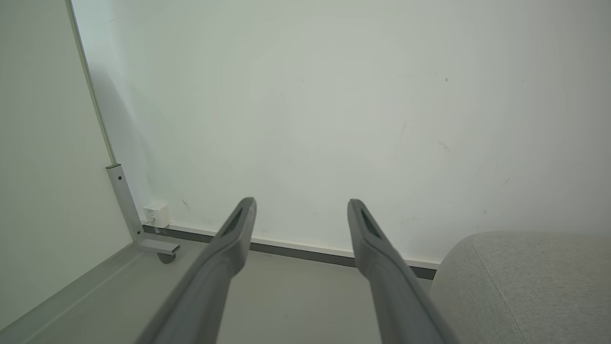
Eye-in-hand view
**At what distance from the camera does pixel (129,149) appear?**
I'd say 36.4 in.

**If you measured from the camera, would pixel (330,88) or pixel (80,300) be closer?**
Going with pixel (330,88).

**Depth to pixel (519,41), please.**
The camera is 18.6 in from pixel (519,41).

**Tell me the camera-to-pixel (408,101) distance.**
Around 23.0 in.

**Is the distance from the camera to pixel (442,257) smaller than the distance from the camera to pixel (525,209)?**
No

